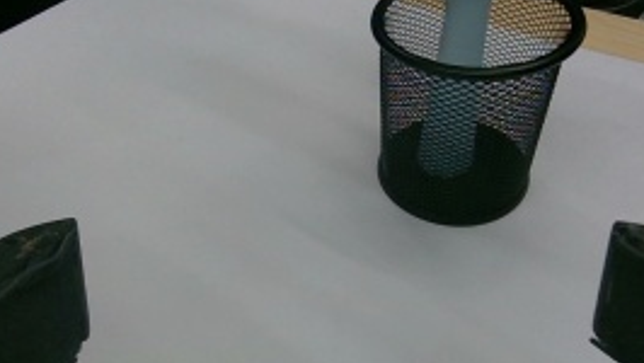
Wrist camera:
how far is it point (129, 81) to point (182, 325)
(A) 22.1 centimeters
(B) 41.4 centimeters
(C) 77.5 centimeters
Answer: A
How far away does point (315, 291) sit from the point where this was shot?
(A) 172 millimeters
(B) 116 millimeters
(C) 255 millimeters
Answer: C
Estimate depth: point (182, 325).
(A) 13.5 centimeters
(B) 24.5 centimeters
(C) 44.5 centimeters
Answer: B
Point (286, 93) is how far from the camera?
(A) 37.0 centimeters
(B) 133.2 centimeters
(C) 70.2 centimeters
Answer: A
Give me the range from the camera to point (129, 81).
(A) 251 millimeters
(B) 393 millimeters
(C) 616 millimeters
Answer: B
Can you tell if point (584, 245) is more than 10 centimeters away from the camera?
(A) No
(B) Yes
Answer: B
